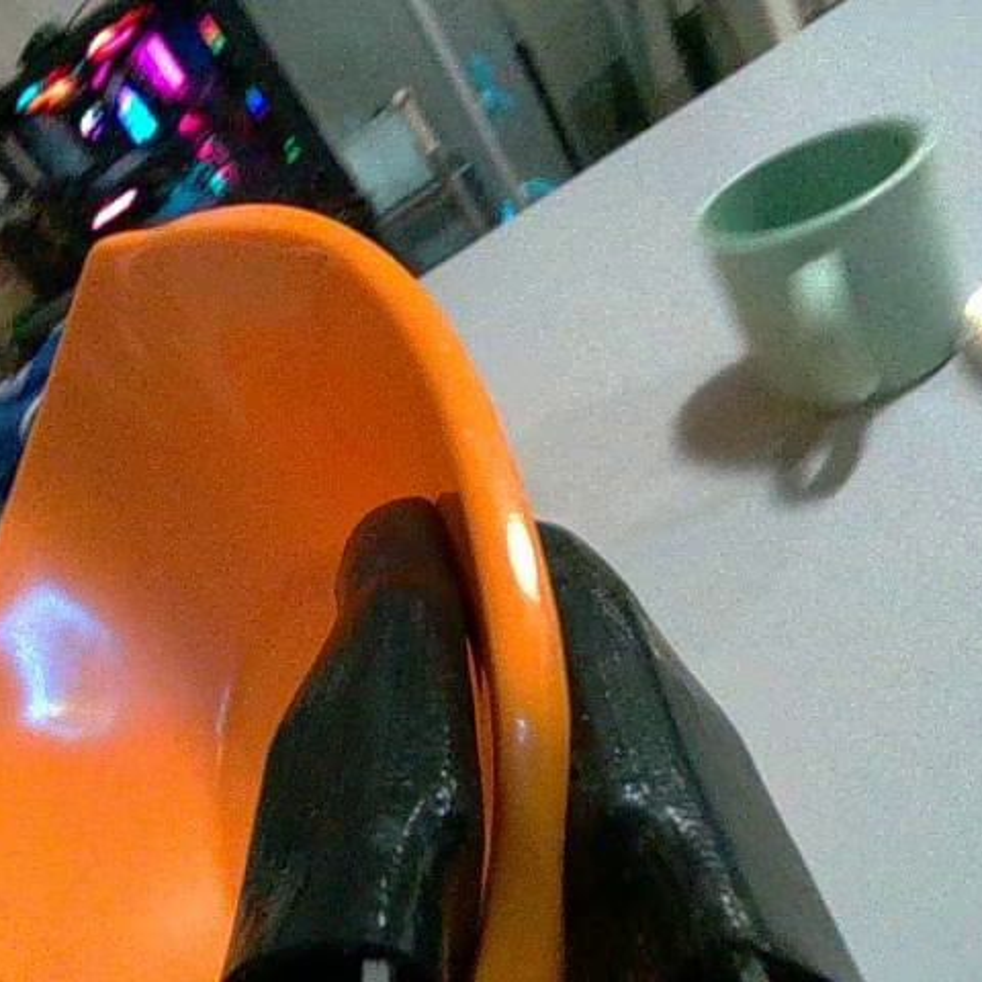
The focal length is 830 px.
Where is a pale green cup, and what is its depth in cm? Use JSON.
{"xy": [825, 236], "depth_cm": 26.6}
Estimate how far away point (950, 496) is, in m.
0.248
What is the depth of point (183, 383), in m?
0.151
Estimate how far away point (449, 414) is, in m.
0.074
